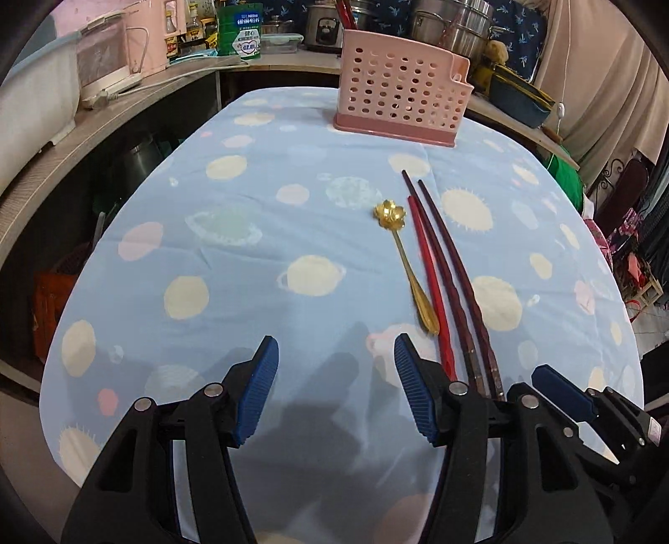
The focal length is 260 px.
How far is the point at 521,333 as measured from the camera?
160mm

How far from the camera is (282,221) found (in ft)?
0.658

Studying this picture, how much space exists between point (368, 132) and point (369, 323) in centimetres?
27.1

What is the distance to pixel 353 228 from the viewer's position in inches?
8.01

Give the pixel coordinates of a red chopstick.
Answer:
(430,285)

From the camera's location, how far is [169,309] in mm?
145

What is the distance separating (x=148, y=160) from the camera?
420 mm

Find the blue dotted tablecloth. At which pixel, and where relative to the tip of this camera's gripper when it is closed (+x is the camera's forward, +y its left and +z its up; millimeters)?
[250,250], offset (50, 61, 50)

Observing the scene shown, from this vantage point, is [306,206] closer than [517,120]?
Yes

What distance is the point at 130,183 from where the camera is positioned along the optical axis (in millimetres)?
403

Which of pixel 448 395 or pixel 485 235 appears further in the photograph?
pixel 485 235

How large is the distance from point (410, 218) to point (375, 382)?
145mm

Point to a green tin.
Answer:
(240, 29)

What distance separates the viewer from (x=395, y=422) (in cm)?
12.3

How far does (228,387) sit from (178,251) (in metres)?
0.138

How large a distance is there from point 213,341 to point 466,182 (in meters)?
0.305

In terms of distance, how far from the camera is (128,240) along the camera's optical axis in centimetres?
17.3

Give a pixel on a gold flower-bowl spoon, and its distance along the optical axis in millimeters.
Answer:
[403, 260], 190 millimeters

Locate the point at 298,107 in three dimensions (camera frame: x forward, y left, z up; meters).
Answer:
(0.360, 0.061, 0.270)

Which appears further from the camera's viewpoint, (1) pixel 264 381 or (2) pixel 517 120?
(2) pixel 517 120

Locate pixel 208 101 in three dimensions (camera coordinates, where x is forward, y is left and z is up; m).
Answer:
(0.510, 0.336, 0.449)

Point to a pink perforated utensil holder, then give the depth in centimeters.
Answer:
(401, 100), 27.4 centimeters
